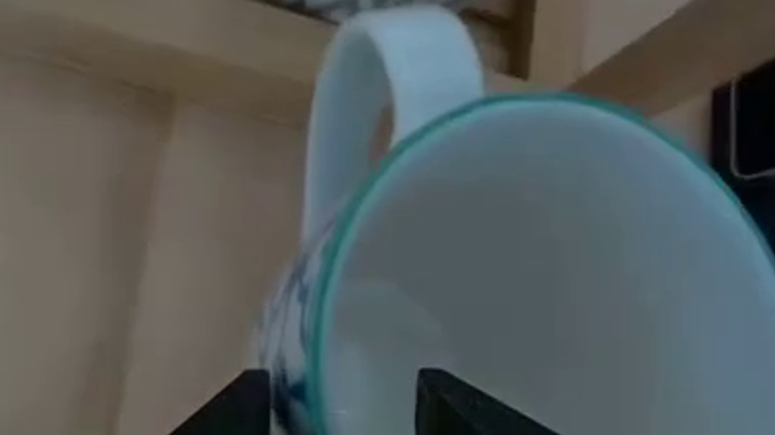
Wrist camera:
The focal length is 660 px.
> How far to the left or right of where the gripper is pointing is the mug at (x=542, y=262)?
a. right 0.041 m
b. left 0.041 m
a. right 0.041 m
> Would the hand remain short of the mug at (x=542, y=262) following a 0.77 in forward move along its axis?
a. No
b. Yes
b. Yes
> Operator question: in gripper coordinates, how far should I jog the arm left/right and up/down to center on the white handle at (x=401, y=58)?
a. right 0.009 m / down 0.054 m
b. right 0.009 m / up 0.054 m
b. right 0.009 m / up 0.054 m
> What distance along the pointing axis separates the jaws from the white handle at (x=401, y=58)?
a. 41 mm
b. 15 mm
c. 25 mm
c. 25 mm
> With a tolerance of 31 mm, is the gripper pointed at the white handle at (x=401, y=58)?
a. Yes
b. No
b. No
